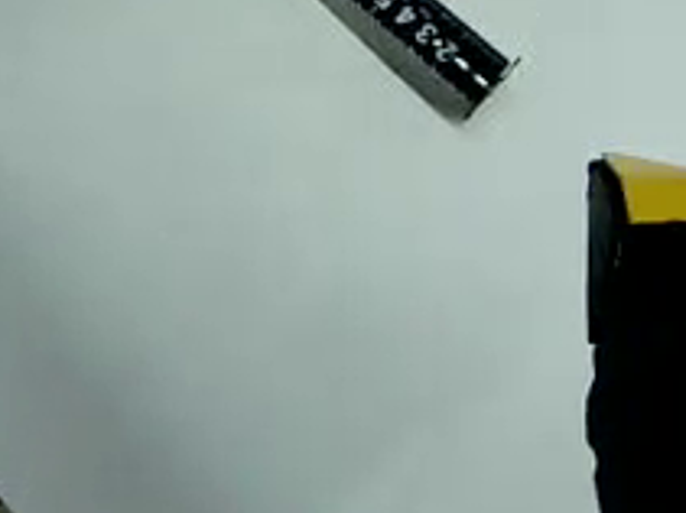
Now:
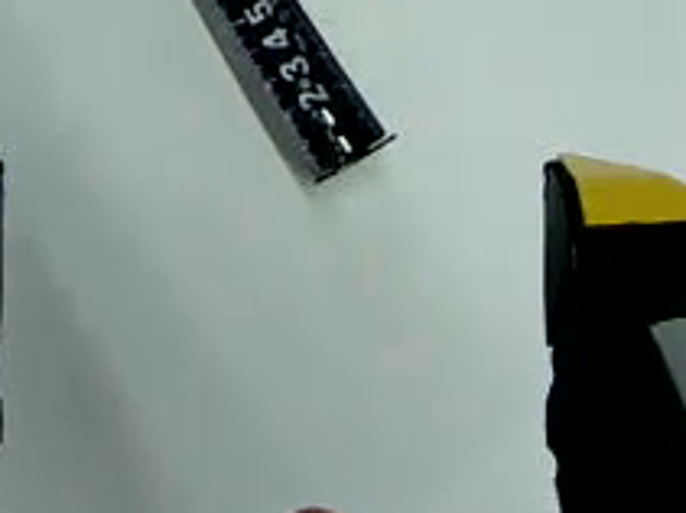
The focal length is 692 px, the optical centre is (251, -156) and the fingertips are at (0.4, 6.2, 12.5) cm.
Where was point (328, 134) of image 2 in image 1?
[467, 76]
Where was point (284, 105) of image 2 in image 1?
[429, 63]
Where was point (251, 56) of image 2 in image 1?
[392, 34]
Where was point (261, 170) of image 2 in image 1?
[410, 121]
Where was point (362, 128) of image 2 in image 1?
[490, 62]
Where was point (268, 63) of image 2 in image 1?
[405, 35]
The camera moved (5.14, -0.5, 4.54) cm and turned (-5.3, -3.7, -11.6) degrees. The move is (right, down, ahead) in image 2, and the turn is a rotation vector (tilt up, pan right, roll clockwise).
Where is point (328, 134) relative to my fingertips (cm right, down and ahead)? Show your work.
Match in image 1: (467, 76)
Lens distortion: too large to triangulate
Depth ≈ 17.4 cm
Right of the camera ≈ 2.1 cm
Down from the camera ≈ 7.8 cm
From the fingertips = (right, down, depth) − fingertips = (2.1, 7.8, 17.4) − (0.4, 6.2, 12.5) = (1.7, 1.6, 4.9) cm
Would closing now pinch that exact spot? no
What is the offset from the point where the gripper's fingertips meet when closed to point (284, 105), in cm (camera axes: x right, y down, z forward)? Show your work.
Match in image 1: (429, 63)
Lens distortion: large, but it mostly cancels out here
Without the rotation = (429, 63) rotated by (5.3, 3.7, 11.6) degrees = (431, 33)
Parallax in x = 431 − 284 = 147 px
Pixels from centre = 431 − 251 = 180 px
Depth = (focal length × move right − pixels from centre × move ahead) / parallax = (692 × 5.14 − 180 × 4.54) / 147 = (3556.88 − 817.2) / 147 = 2739.68 / 147 = 18.6 cm
Right of the camera ≈ 0.9 cm
Down from the camera ≈ 7.4 cm
From the fingertips = (right, down, depth) − fingertips = (0.9, 7.4, 18.6) − (0.4, 6.2, 12.5) = (0.5, 1.2, 6.1) cm
Would closing now pinch that exact spot? no
